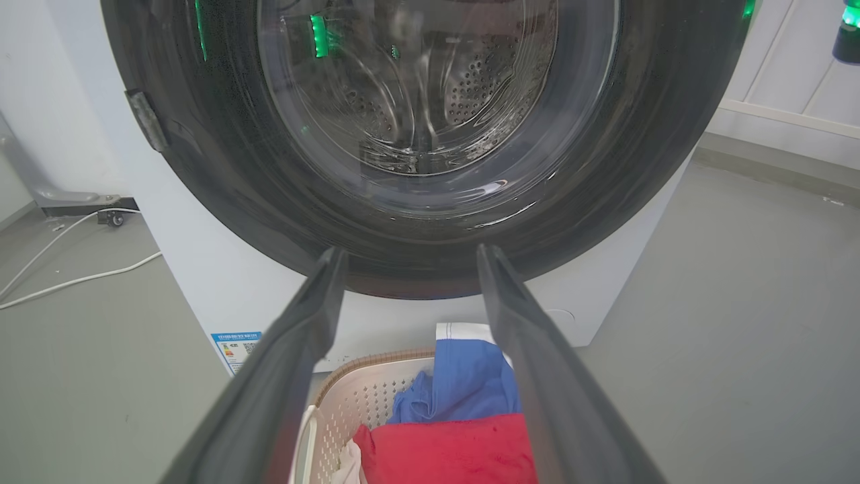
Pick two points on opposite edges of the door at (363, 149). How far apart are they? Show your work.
Actual size ≈ 47.3 cm
Opposite edges: (154, 149), (691, 149)
Apparent size = 691 - 154 = 537 px
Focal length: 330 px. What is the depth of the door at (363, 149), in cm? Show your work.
Depth = focal length * actual size / apparent size = 330 * 47.3 / 537 = 29.1 cm
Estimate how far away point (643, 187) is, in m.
0.328
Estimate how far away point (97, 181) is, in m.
0.865
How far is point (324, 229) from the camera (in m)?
0.338
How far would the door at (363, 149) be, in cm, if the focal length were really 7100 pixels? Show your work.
Depth = focal length * actual size / apparent size = 7100 * 47.3 / 537 = 625.4 cm
